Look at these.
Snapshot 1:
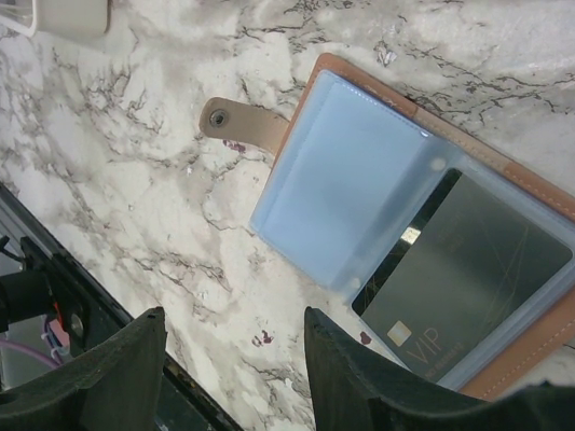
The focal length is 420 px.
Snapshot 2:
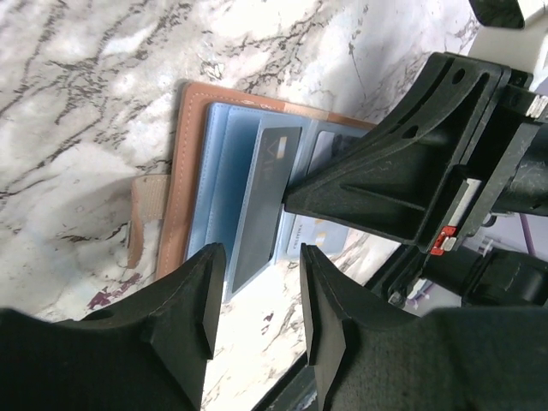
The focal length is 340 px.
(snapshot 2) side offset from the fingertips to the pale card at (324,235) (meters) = right by 0.04
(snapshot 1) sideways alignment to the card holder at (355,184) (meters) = right by 0.06
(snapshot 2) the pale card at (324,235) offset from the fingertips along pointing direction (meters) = 0.06
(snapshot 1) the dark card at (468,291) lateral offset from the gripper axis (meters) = right by 0.09
